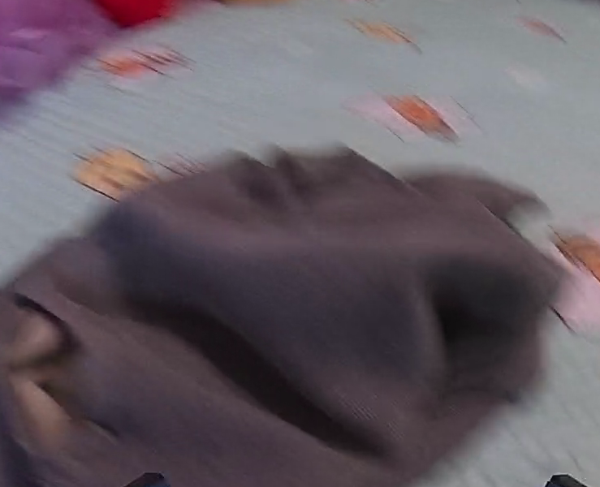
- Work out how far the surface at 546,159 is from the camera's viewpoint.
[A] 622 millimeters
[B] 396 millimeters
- [A] 622 millimeters
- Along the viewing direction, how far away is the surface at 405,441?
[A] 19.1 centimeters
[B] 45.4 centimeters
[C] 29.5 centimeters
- [C] 29.5 centimeters
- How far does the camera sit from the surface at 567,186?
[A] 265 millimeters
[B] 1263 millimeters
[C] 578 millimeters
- [C] 578 millimeters
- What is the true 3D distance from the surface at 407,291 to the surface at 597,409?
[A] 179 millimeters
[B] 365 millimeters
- [A] 179 millimeters
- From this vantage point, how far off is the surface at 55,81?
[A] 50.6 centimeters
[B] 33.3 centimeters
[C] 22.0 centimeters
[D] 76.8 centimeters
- [D] 76.8 centimeters
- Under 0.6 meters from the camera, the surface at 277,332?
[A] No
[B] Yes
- [B] Yes
